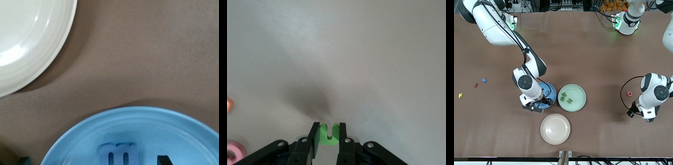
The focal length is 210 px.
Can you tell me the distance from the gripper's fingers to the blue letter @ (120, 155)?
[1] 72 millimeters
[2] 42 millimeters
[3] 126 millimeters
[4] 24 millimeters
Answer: 2
